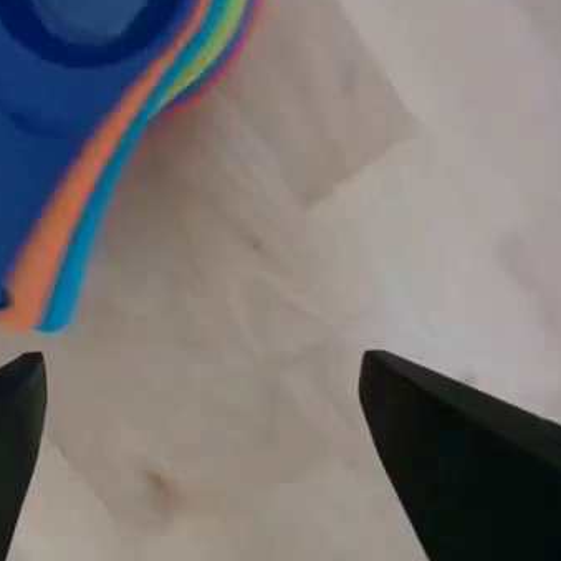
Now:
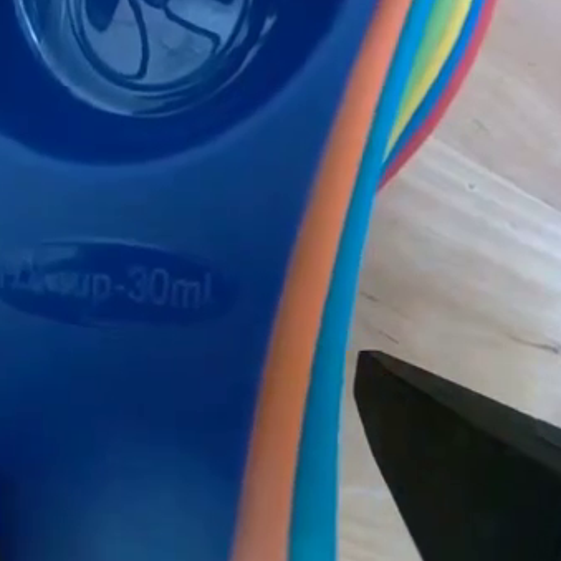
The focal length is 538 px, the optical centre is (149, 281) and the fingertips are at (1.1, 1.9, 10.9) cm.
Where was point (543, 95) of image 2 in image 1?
[296, 109]
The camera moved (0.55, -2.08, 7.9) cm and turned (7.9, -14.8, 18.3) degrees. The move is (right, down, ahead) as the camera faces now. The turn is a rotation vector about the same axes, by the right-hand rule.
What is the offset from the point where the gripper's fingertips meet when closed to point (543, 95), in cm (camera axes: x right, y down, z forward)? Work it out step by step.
In image 1: (296, 109)
Lens distortion: small
With the camera's turn undone = (296, 109) rotated by (-7.9, 14.8, -18.3) degrees = (392, 113)
Disparity in x = 392 - 543 = -151 px
Pixels from centre = 392 - 149 = 243 px
Depth = (focal length × move right - pixels from centre × move ahead) / disparity = (538 × 0.55 - 243 × 7.9) / (-151) = (295.9 - 1919.7) / (-151) = -1623.8 / (-151) = 10.8 cm
Right of the camera = (x - centre x) × depth / focal length = (543 - 149) × 10.8 / 538 = 7.9 cm
Down from the camera = (y - centre y) × depth / focal length = (95 - 281) × 10.8 / 538 = -3.7 cm
From the fingertips = (right, down, depth) - fingertips = (7.9, -3.7, 10.8) - (1.1, 1.9, 10.9) = (6.8, -5.6, -0.1) cm
Is that point where the fingertips would close? no
